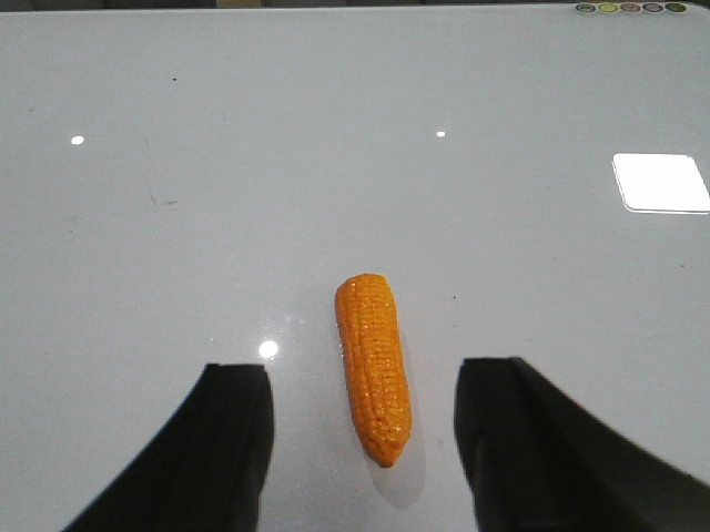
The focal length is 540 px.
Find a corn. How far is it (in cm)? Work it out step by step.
Pixel: (366, 310)
Edges: (360, 275), (390, 466)
Apparent size = √((390 - 360)² + (466 - 275)²) = 193 px
Physical size ≈ 13.1 cm
Distance from the camera = focal length × physical size / apparent size = 540 × 13.1 / 193 = 36.7 cm
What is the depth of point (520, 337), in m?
0.405
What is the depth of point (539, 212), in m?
0.487
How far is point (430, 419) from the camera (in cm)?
36.8
